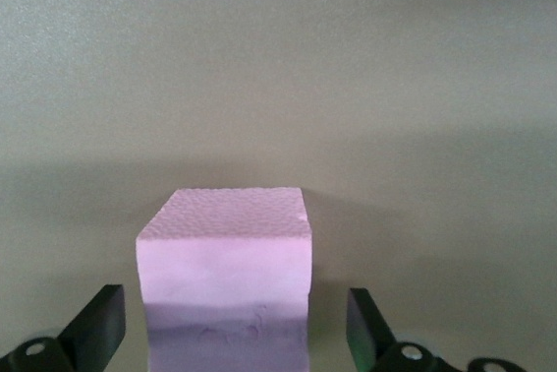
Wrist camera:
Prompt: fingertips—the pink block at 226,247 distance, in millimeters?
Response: 52 mm.

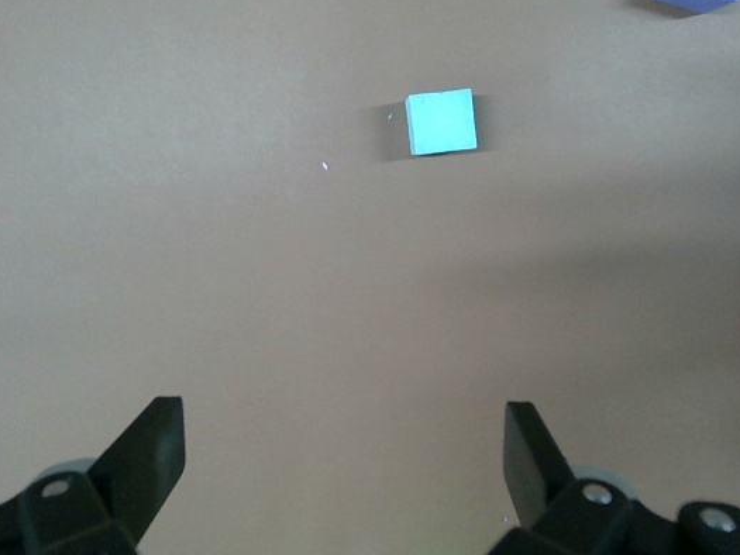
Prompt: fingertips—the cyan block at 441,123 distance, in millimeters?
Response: 413 mm.

